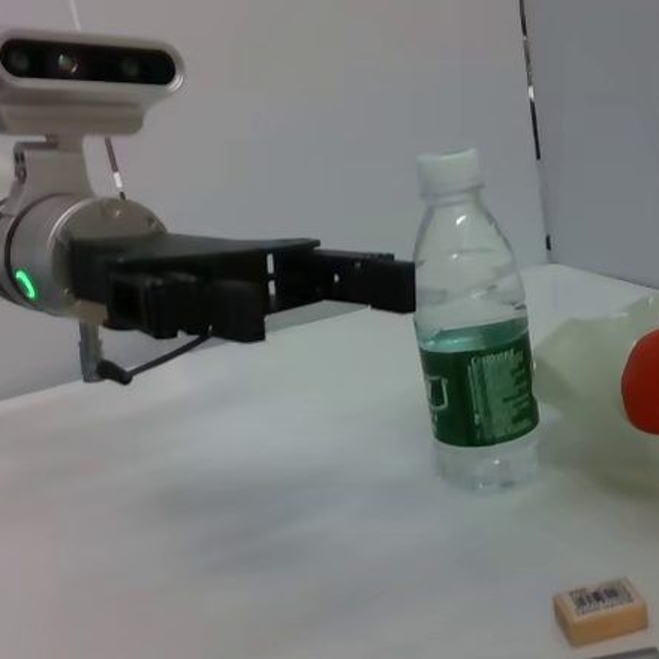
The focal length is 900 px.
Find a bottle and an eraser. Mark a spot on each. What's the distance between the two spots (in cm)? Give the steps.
Bottle: at (478, 352), depth ≈ 45.8 cm
Eraser: at (601, 608), depth ≈ 35.6 cm
Offset in the image plane ≈ 11.1 cm
Depth offset = 45.8 - 35.6 = 10.2 cm
Straight-line distance = √(offset in the image plane² + depth offset²) = √(11.1² + 10.2²) = 15.1 cm
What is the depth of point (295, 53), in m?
0.83
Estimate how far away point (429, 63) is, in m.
0.87
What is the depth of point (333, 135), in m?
0.86
